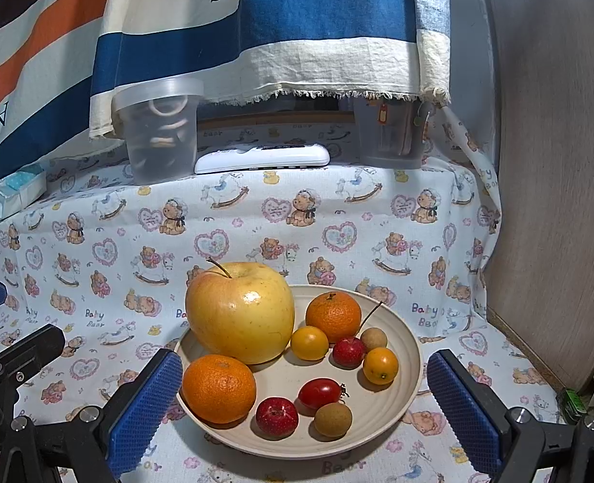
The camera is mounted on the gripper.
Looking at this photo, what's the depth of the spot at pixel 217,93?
0.313 m
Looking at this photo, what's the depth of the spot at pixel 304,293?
0.304 m
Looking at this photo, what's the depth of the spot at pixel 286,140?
0.404 m
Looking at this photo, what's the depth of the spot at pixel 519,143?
0.235 m
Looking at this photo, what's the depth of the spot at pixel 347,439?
0.151 m
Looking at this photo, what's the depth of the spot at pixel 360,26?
0.200 m
